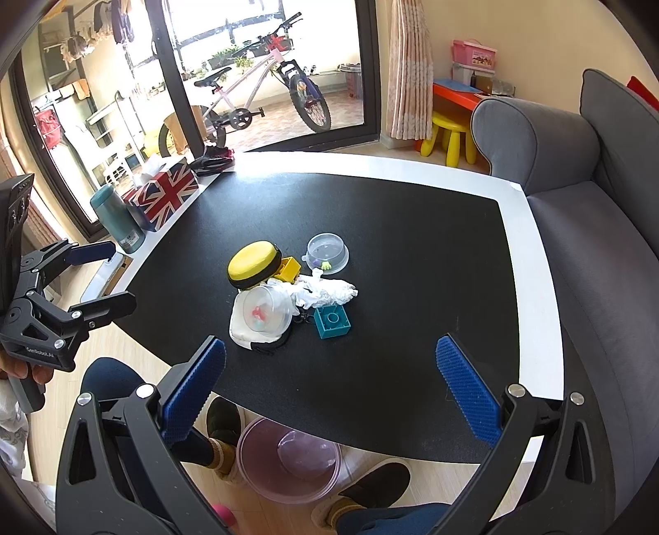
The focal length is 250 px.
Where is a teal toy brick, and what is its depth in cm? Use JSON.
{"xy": [333, 321], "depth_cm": 27.1}
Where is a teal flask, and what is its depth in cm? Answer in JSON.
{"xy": [117, 224], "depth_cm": 38.1}
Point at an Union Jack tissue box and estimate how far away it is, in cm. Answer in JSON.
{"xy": [164, 193], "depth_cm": 45.7}
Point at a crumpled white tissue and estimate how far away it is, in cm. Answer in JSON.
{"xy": [325, 290], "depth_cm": 27.7}
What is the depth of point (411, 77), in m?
0.955
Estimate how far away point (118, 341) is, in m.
0.828
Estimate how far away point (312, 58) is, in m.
1.242
